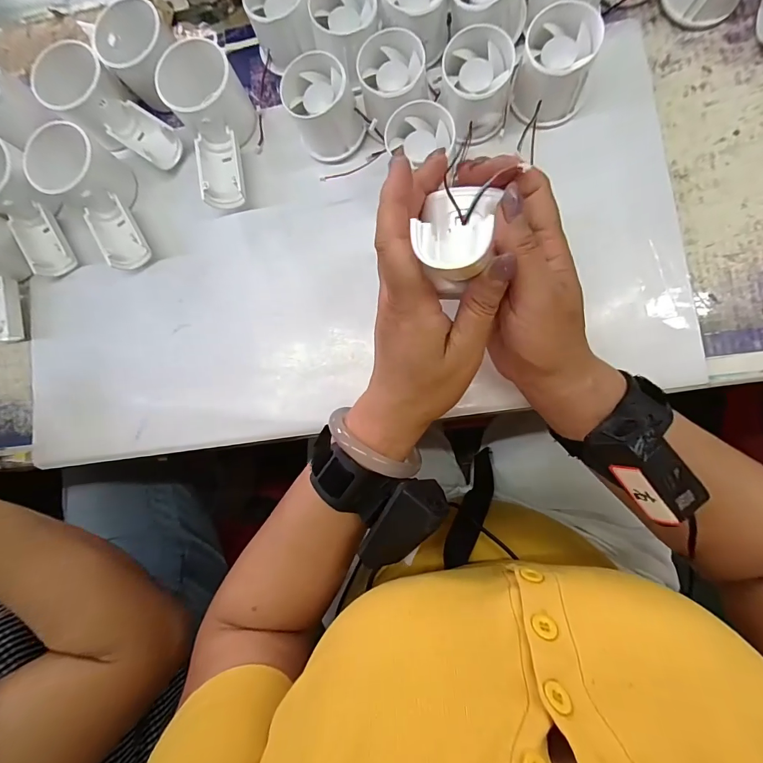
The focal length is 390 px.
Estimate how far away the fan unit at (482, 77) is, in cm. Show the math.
Opposite edges: (480, 23), (475, 145)
Actual size ≈ 9.3 cm
Size in pixels = √((480 - 475)² + (145 - 23)²) = 122 px
Distance = focal length × actual size / size in pixels = 390 × 9.3 / 122 = 29.7 cm
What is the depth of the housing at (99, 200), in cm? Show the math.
Opposite edges: (32, 134), (152, 257)
Actual size ≈ 14.6 cm
Size in pixels = √((152 - 32)² + (257 - 134)²) = 172 px
Distance = focal length × actual size / size in pixels = 390 × 14.6 / 172 = 33.1 cm
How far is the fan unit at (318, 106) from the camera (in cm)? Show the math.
Opposite edges: (298, 56), (348, 157)
Actual size ≈ 9.1 cm
Size in pixels = √((348 - 298)² + (157 - 56)²) = 113 px
Distance = focal length × actual size / size in pixels = 390 × 9.1 / 113 = 31.4 cm
